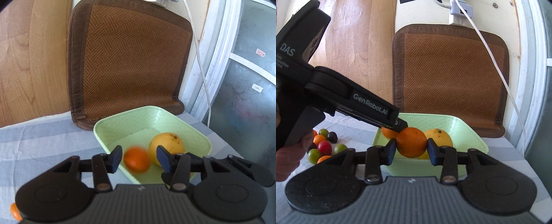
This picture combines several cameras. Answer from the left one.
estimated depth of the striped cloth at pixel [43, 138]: 22.1 centimeters
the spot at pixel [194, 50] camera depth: 41.5 centimeters
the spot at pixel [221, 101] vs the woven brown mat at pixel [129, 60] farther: the spot at pixel [221, 101]
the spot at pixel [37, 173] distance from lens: 15.1 centimeters
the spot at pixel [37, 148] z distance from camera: 19.3 centimeters
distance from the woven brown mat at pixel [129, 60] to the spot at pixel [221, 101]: 36.1 centimeters
